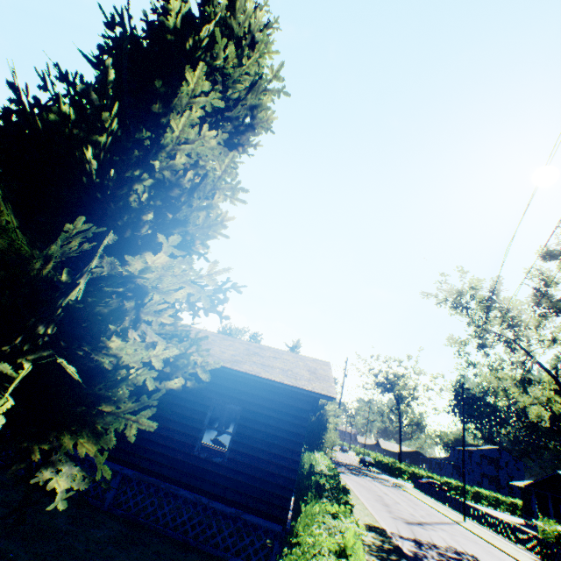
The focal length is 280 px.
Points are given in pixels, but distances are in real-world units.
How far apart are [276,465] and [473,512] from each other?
31.5 meters

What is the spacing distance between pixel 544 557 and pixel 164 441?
27.6 metres

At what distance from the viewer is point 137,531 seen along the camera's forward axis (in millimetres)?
7441

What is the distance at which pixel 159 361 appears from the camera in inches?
228

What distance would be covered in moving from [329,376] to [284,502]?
4091mm

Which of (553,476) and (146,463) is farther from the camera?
(553,476)

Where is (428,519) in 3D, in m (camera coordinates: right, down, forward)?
(11.15, 18.03, 21.17)

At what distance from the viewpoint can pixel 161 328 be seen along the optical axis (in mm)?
8656

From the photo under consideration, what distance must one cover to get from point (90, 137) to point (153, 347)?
5355 millimetres

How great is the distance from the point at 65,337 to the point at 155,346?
76.3 inches

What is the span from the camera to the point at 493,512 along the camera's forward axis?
41.6 metres

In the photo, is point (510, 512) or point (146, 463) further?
point (510, 512)

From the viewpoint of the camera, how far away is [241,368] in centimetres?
842

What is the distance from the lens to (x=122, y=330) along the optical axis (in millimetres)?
5574

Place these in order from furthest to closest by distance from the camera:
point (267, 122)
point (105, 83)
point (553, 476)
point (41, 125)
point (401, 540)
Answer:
point (553, 476)
point (401, 540)
point (267, 122)
point (105, 83)
point (41, 125)

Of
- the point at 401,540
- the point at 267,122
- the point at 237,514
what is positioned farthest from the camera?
the point at 401,540

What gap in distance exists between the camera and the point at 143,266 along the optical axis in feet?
21.5

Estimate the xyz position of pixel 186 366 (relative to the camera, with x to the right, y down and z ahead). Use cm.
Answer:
(-243, 223, 724)

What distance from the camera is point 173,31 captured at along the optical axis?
8242 millimetres

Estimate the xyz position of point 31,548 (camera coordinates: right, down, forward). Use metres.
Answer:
(-5.03, 5.40, 5.66)

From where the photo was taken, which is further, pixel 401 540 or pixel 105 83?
pixel 401 540

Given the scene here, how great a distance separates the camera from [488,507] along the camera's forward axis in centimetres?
4666

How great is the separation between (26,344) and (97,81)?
5731mm
